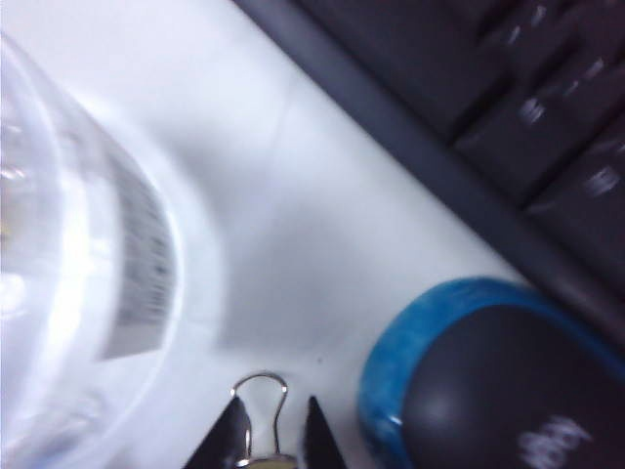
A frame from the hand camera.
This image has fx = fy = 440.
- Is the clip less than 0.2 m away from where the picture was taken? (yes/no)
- yes
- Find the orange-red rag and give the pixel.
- No orange-red rag in view, so I can't say.
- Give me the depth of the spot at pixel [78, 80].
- Its depth is about 0.125 m.
